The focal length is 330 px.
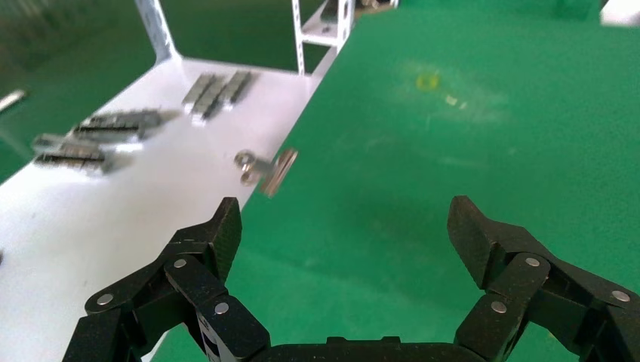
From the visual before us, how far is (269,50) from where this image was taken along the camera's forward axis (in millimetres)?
2241

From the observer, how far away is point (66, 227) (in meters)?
0.457

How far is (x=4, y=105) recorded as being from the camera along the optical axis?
1.980 meters

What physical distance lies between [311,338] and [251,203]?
14.6 cm

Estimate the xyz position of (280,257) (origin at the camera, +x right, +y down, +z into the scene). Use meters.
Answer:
(-0.036, 0.065, 0.293)

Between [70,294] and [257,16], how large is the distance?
267.5 cm

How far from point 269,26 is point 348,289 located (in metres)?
2.593

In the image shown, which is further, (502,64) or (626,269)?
(502,64)

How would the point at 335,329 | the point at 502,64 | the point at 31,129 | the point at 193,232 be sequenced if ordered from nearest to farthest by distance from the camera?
the point at 193,232, the point at 335,329, the point at 502,64, the point at 31,129

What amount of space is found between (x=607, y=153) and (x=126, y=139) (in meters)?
0.711

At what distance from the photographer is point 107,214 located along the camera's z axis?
18.49 inches

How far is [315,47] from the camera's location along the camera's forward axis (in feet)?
6.552

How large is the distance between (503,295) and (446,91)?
0.454 meters

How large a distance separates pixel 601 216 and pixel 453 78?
0.908ft

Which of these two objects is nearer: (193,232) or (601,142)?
(193,232)

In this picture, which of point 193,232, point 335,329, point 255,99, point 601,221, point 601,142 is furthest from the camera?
point 255,99

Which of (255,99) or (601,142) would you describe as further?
(255,99)

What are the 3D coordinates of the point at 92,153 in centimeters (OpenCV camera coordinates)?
(-37.9, -5.3, 54.1)

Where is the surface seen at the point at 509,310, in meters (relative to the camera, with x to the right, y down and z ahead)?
(0.049, 0.033, 0.085)

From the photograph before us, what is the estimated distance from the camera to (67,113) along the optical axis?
1.922 m

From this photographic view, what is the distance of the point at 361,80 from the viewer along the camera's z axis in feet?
1.670

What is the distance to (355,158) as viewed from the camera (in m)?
0.392

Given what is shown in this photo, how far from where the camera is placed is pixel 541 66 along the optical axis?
1.731ft
